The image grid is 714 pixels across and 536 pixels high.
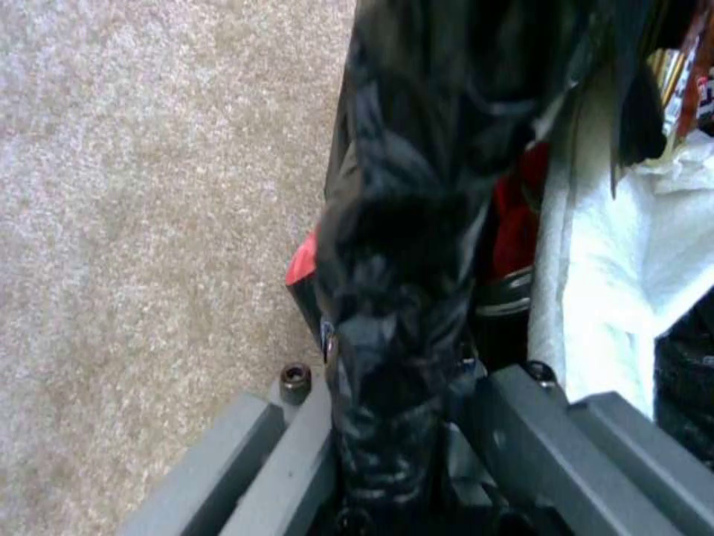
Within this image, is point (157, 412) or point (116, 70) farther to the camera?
point (116, 70)

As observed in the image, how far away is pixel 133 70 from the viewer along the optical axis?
0.290 m

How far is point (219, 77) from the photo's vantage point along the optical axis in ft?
0.988

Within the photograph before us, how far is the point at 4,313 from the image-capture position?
0.782ft

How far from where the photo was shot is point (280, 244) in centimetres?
27.8

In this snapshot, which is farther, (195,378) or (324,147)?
(324,147)

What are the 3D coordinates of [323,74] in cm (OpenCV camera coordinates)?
(-3.0, -12.6, 31.5)

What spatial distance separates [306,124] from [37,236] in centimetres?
20.2

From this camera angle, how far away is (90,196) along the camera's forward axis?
10.39 inches

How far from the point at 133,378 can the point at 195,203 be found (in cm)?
10.2

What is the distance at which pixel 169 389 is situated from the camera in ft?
0.803

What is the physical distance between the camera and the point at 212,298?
10.32 inches

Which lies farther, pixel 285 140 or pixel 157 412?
pixel 285 140

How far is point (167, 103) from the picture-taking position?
0.949ft

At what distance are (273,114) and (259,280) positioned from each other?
10.7cm

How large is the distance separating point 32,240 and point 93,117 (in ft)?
0.265

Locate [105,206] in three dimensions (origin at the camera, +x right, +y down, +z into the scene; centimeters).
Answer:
(-18.5, -3.4, 26.5)
